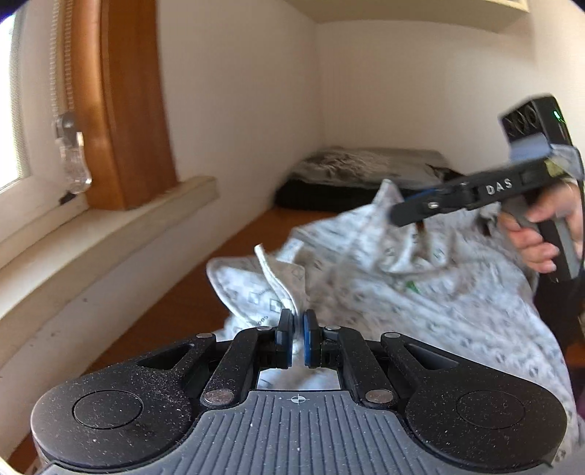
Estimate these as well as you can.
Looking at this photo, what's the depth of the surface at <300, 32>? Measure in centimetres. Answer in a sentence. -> The surface at <300, 32> sits 51.1 centimetres from the camera.
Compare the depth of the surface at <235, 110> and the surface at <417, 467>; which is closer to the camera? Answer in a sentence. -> Weighing the surface at <235, 110> against the surface at <417, 467> for camera distance, the nearer is the surface at <417, 467>.
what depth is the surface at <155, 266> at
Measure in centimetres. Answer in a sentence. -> The scene depth at the surface at <155, 266> is 27.9 centimetres.
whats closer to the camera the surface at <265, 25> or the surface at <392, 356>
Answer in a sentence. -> Of the surface at <265, 25> and the surface at <392, 356>, the one in front from the camera's view is the surface at <392, 356>.
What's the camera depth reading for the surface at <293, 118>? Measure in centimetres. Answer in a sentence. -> In this image, the depth of the surface at <293, 118> is roughly 55.3 centimetres.
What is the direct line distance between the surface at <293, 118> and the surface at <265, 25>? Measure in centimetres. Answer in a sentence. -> The segment joining the surface at <293, 118> and the surface at <265, 25> has a length of 22.2 centimetres.
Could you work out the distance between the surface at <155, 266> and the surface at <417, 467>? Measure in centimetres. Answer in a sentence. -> Taking depth into account, the surface at <155, 266> and the surface at <417, 467> are 30.6 centimetres apart.
